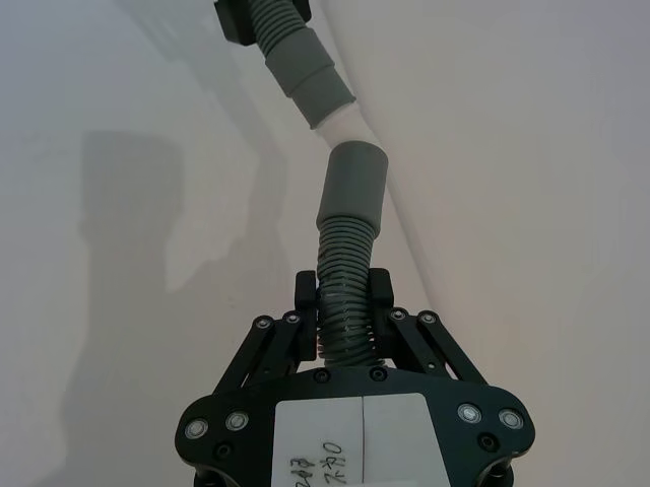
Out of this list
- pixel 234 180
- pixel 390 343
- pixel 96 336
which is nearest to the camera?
pixel 390 343

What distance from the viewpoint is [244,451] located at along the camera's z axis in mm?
97

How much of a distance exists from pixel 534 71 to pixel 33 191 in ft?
1.292

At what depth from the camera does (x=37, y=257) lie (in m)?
0.196

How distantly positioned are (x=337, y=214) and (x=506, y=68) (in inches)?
11.99

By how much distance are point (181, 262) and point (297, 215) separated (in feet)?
0.294

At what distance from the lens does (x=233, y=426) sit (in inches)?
4.08

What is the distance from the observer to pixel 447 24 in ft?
1.275

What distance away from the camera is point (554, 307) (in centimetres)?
36.4

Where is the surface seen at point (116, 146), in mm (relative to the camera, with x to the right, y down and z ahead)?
(-120, -56, 230)

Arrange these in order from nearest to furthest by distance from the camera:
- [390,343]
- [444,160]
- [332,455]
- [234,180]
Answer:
[332,455]
[390,343]
[234,180]
[444,160]

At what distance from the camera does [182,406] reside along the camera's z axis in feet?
0.701

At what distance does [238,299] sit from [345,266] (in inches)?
4.35

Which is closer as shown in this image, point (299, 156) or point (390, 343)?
point (390, 343)

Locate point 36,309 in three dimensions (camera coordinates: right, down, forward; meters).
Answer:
(-0.138, 0.032, 0.190)

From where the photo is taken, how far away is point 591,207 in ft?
1.128

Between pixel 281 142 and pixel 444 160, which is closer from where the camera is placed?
pixel 281 142

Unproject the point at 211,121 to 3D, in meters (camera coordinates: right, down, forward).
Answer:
(-0.075, -0.083, 0.269)

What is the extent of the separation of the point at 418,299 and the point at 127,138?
10.21 inches

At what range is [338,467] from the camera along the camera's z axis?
95mm

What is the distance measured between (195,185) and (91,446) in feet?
0.494

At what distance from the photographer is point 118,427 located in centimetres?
19.5

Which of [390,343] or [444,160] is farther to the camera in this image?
[444,160]
